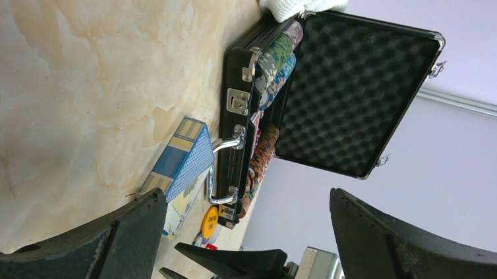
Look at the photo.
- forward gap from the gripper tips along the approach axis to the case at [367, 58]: 32.9 cm
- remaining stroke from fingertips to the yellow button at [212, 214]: 13.0 cm
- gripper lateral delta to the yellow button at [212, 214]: Left: 5.2 cm
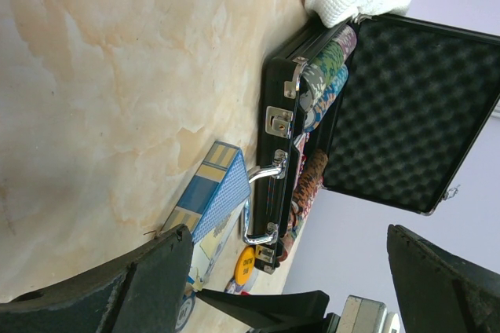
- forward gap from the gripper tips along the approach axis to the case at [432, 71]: 32.9 cm
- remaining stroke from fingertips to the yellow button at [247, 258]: 12.7 cm
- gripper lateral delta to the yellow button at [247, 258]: Left: 5.2 cm
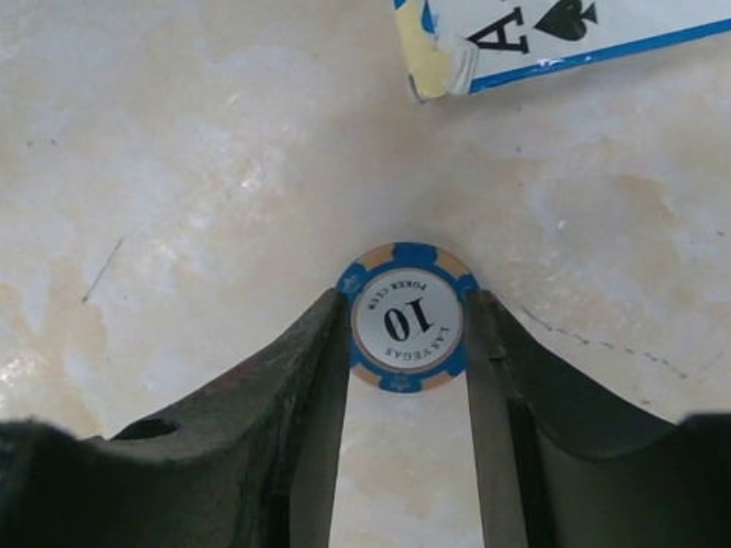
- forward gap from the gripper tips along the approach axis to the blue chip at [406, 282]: 1.1 cm
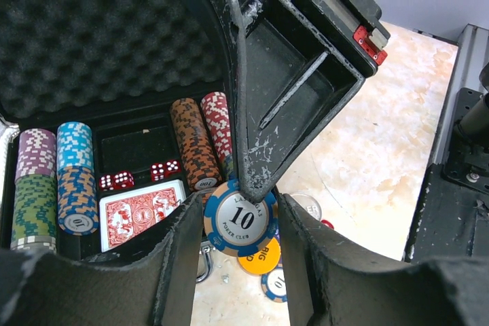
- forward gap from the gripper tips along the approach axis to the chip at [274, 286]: 2.0 cm
